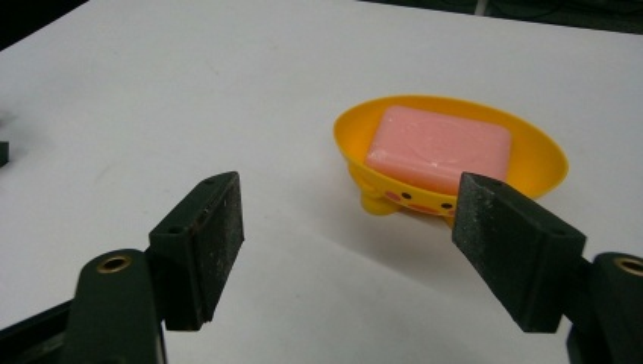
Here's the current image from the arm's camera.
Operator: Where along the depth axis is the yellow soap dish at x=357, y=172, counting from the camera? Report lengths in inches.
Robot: The distance from the camera to the yellow soap dish at x=357, y=172 is 7.6 inches.
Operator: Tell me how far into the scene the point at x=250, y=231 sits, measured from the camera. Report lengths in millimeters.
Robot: The z-distance from the camera to the point at x=250, y=231 is 233 millimeters.
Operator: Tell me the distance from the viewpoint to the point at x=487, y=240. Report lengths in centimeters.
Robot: The estimated depth of the point at x=487, y=240 from the camera is 8.5 centimeters.
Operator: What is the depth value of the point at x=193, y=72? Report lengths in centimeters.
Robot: The point at x=193, y=72 appears at a camera distance of 35.8 centimeters.
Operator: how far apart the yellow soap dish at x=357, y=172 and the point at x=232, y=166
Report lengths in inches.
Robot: A straight line from the yellow soap dish at x=357, y=172 to the point at x=232, y=166 would be 4.8 inches long.
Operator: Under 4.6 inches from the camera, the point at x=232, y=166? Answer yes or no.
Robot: no
